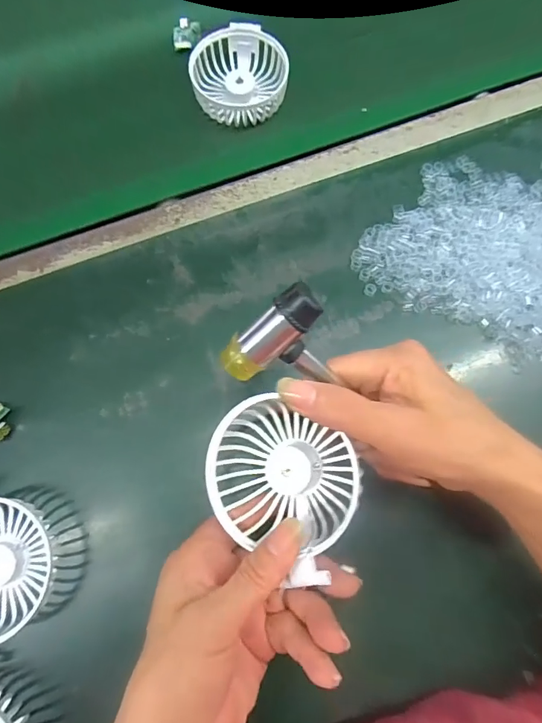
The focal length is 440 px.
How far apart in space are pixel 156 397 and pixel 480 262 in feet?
0.917

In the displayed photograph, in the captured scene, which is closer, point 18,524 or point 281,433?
point 281,433

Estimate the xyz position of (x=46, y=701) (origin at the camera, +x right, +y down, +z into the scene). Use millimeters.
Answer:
(-150, 227, 295)

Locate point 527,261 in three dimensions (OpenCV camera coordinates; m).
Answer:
(0.207, -0.081, 0.356)

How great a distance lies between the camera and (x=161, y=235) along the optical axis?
14.99 inches

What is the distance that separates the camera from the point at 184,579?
22.8 centimetres

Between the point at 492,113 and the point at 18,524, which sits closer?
the point at 18,524

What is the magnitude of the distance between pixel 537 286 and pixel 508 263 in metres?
0.029

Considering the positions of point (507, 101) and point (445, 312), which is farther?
point (507, 101)

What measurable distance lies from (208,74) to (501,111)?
0.274 metres

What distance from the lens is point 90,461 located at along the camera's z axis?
34.1 centimetres

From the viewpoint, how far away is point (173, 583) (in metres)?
0.227

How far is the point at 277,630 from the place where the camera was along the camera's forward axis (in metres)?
0.234

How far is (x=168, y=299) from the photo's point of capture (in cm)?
36.2

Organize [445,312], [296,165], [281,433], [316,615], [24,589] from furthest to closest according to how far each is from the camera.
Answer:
[296,165]
[445,312]
[24,589]
[281,433]
[316,615]

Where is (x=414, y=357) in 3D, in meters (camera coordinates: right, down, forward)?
(0.076, -0.002, 0.234)

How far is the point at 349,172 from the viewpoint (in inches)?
15.48

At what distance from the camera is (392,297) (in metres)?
0.366

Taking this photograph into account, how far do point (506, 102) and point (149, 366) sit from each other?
1.341 feet

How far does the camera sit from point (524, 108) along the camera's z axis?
16.14 inches

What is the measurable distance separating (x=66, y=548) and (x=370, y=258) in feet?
1.066

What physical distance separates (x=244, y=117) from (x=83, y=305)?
0.747 feet

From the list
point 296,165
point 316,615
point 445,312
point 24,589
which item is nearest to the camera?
point 316,615
